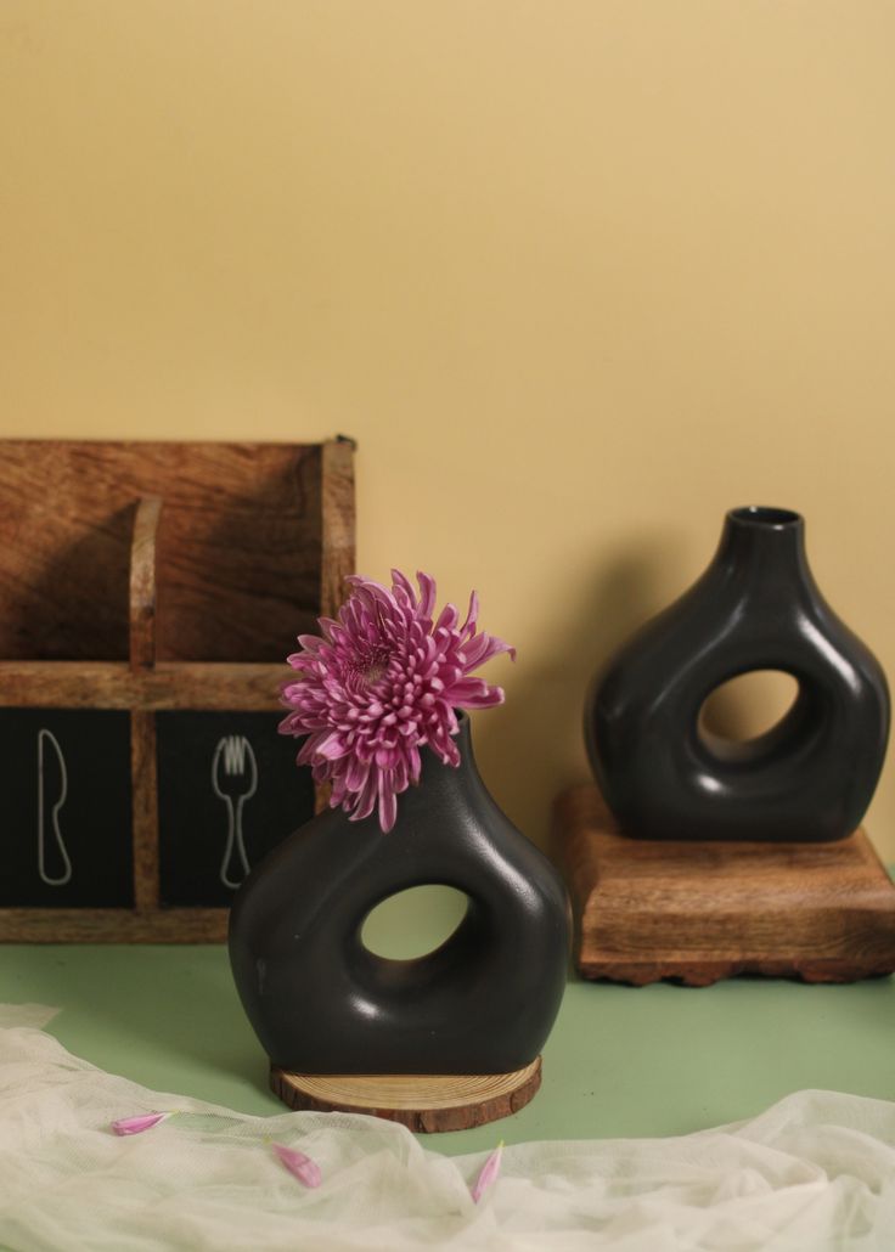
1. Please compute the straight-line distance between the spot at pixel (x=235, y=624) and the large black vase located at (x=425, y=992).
0.28 metres.
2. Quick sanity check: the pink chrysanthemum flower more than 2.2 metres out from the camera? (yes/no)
No.
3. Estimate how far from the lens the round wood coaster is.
1.20 metres.
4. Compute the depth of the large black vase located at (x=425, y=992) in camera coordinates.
1.21 metres.
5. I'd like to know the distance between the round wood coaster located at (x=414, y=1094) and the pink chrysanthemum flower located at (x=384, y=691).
0.18 metres.
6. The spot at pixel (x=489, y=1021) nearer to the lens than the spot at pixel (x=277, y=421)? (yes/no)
Yes.
